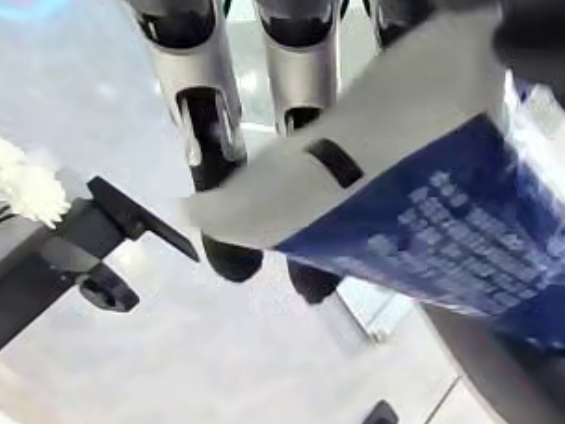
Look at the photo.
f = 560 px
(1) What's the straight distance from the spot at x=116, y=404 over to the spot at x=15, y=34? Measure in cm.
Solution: Straight line: 32.1 centimetres.
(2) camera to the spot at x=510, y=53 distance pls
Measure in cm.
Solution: Roughly 5.1 centimetres from the viewpoint.
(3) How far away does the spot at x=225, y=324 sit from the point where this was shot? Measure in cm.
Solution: Estimated at 60.2 centimetres.
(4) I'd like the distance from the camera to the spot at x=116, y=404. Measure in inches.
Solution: The depth is 21.4 inches.
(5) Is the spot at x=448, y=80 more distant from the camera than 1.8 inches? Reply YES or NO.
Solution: YES
